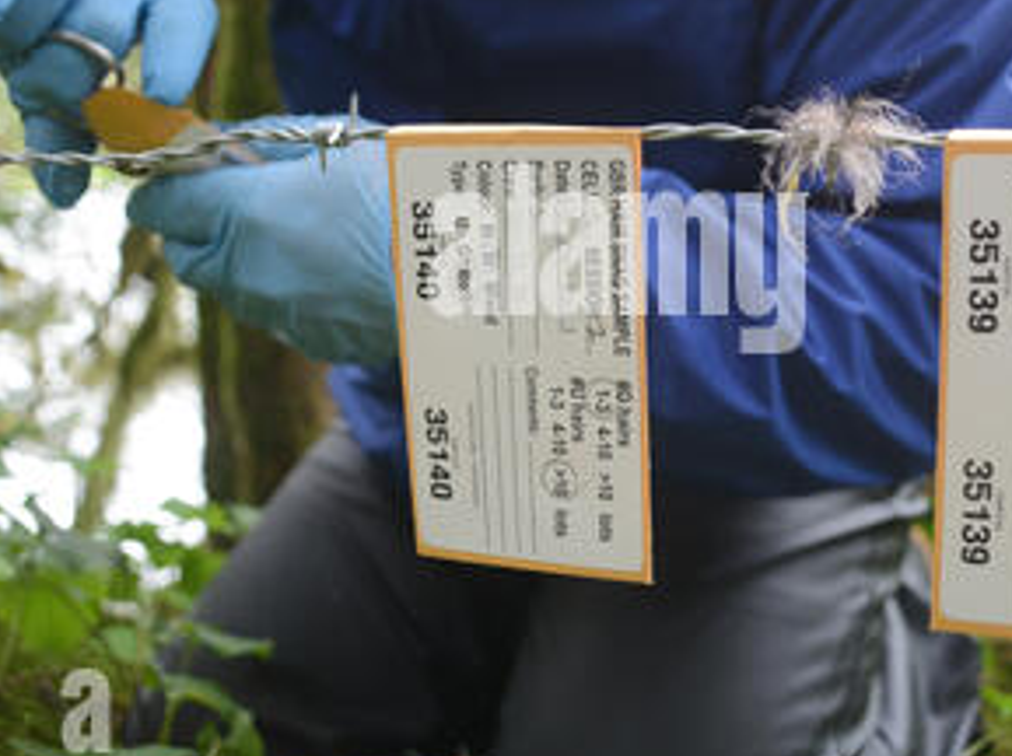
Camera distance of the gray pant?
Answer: Roughly 697 mm.
